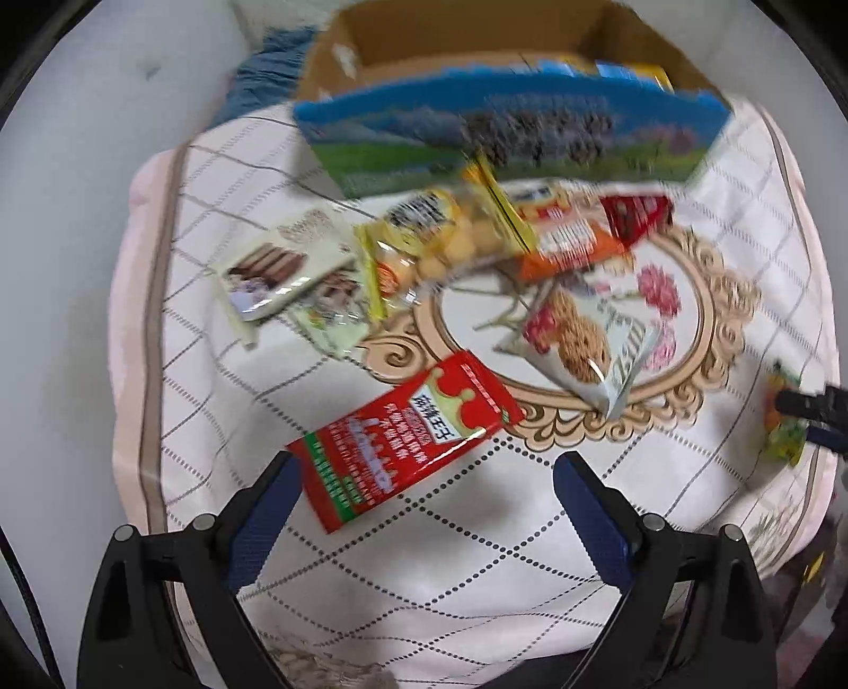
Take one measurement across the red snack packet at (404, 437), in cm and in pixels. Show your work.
Physical size: about 5.3 cm
Edge pixels: (380, 395), (427, 476)
Size in the image = sqrt((427 - 380)^2 + (476 - 395)^2) = 94 px
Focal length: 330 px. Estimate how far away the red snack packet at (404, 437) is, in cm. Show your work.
Distance = focal length * physical size / size in the image = 330 * 5.3 / 94 = 18.6 cm
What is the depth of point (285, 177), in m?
0.242
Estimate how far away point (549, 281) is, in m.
0.202
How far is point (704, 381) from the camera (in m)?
0.172
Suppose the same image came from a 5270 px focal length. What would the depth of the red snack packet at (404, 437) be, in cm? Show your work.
Distance = focal length * physical size / size in the image = 5270 * 5.3 / 94 = 297.1 cm
